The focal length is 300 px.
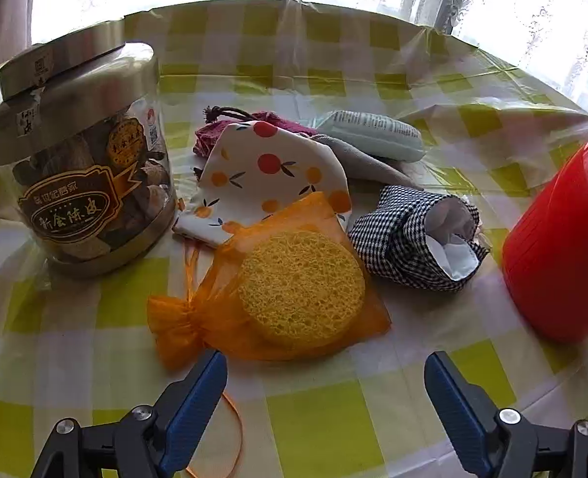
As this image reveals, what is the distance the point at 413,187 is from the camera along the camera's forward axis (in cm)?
26.6

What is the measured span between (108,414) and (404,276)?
212 mm

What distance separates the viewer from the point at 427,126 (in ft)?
1.312

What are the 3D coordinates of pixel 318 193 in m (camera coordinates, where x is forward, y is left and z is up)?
(0.213, -0.018, 0.032)

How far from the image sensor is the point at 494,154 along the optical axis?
0.357 m

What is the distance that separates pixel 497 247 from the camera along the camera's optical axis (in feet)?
0.828

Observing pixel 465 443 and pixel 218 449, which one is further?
pixel 218 449

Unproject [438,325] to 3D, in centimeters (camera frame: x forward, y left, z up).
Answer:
(18.9, -10.3, -6.1)

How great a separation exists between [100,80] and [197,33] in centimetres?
33.2

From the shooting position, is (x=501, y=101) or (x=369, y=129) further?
(x=501, y=101)

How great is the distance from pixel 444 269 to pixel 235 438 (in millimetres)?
155

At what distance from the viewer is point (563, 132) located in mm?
283

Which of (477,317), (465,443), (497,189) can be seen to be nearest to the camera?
(465,443)

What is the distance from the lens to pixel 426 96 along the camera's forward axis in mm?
417

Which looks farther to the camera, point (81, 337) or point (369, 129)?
point (369, 129)

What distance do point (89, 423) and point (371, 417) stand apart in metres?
0.174

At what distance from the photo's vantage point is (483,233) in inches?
10.39

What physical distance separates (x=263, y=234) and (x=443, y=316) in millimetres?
141

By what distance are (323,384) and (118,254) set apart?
166 mm

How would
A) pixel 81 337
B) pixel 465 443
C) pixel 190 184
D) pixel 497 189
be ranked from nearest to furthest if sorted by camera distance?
pixel 465 443 → pixel 81 337 → pixel 190 184 → pixel 497 189

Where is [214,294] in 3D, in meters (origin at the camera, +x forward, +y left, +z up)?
(0.169, 0.047, -0.031)

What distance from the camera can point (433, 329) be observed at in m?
0.187

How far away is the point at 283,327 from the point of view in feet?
0.527
